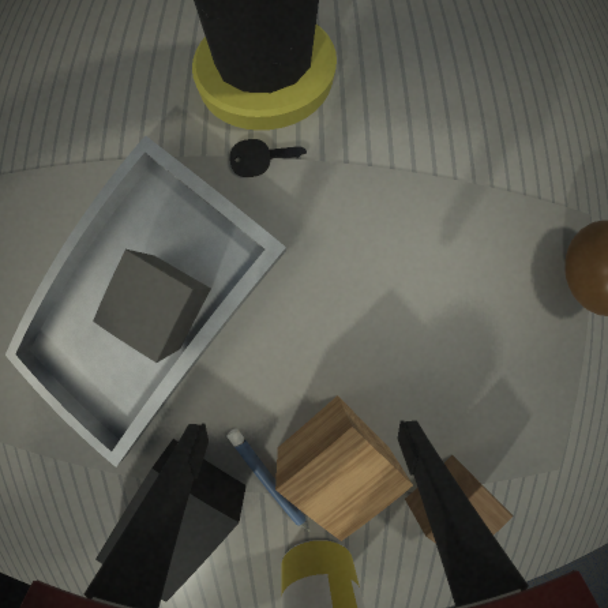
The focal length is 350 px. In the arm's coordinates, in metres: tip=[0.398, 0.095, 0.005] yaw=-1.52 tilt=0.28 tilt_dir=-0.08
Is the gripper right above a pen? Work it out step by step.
Pen: pixel (265, 477)
Where the gripper would land: (297, 388)
Offset right in the picture ≈ -0.022 m
Offset up in the picture ≈ -0.057 m
Picture right, in the arm's axes = (cos(yaw), sin(yaw)) = (cos(-1.52), sin(-1.52)) = (0.051, -0.999)
Picture up, in the arm's axes = (-sin(yaw), cos(yaw)) = (0.999, 0.051)
Move = offset right × picture right + offset up × picture up = -0.022 × (0.051, -0.999) + (-0.057) × (0.999, 0.051) = (-0.058, 0.019) m
Target = tip + move = (0.398, 0.095) + (-0.058, 0.019) = (0.340, 0.114) m
Distance to move = √((-0.058)² + 0.019²) = 0.061 m
Lined up (within 0.02 m)? 0.061 ≥ 0.02, so no
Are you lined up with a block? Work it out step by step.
Block: pixel (338, 470)
Where the gripper would land: (297, 388)
Offset right in the picture ≈ 0.019 m
Offset up in the picture ≈ -0.029 m
Picture right, in the arm's axes = (cos(yaw), sin(yaw)) = (cos(-1.52), sin(-1.52)) = (0.051, -0.999)
Picture up, in the arm's axes = (-sin(yaw), cos(yaw)) = (0.999, 0.051)
Move = offset right × picture right + offset up × picture up = 0.019 × (0.051, -0.999) + (-0.029) × (0.999, 0.051) = (-0.028, -0.020) m
Target = tip + move = (0.398, 0.095) + (-0.028, -0.020) = (0.370, 0.075) m
Distance to move = √((-0.028)² + (-0.020)²) = 0.034 m
Lined up (within 0.02 m)? 0.034 ≥ 0.02, so no
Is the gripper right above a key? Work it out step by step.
Key: pixel (258, 157)
Where the gripper would land: (297, 388)
Offset right in the picture ≈ -0.022 m
Offset up in the picture ≈ 0.138 m
Picture right, in the arm's axes = (cos(yaw), sin(yaw)) = (cos(-1.52), sin(-1.52)) = (0.051, -0.999)
Picture up, in the arm's axes = (-sin(yaw), cos(yaw)) = (0.999, 0.051)
Move = offset right × picture right + offset up × picture up = -0.022 × (0.051, -0.999) + 0.138 × (0.999, 0.051) = (0.137, 0.029) m
Target = tip + move = (0.398, 0.095) + (0.137, 0.029) = (0.535, 0.124) m
Distance to move = √(0.137² + 0.029²) = 0.140 m
Lined up (within 0.02 m)? 0.140 ≥ 0.02, so no
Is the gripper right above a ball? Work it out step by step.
Ball: pixel (607, 267)
Where the gripper would land: (297, 388)
Offset right in the picture ≈ 0.187 m
Offset up in the picture ≈ 0.074 m
Picture right, in the arm's axes = (cos(yaw), sin(yaw)) = (cos(-1.52), sin(-1.52)) = (0.051, -0.999)
Picture up, in the arm's axes = (-sin(yaw), cos(yaw)) = (0.999, 0.051)
Move = offset right × picture right + offset up × picture up = 0.187 × (0.051, -0.999) + 0.074 × (0.999, 0.051) = (0.083, -0.183) m
Target = tip + move = (0.398, 0.095) + (0.083, -0.183) = (0.481, -0.088) m
Distance to move = √(0.083² + (-0.183)²) = 0.201 m
Lined up (within 0.02 m)? 0.201 ≥ 0.02, so no
